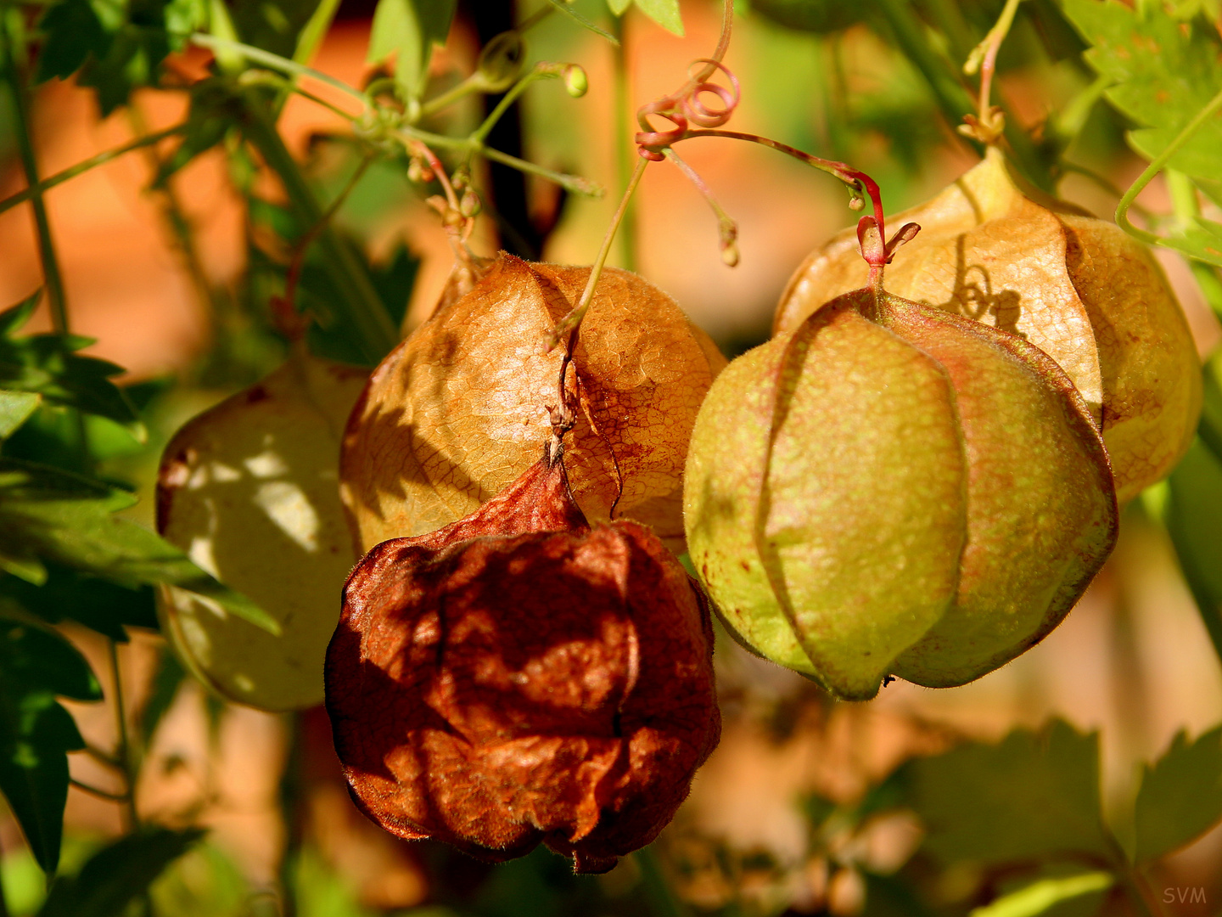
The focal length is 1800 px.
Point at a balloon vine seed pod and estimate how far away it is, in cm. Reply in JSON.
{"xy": [524, 680], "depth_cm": 11.6}
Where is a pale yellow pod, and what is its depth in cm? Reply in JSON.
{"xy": [263, 532], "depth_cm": 15.0}
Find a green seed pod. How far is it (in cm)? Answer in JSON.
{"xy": [896, 495], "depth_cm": 11.5}
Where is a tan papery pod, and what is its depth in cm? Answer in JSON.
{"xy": [1045, 306], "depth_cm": 13.2}
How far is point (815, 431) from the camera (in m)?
0.12
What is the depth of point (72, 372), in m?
0.16
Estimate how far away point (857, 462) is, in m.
0.12
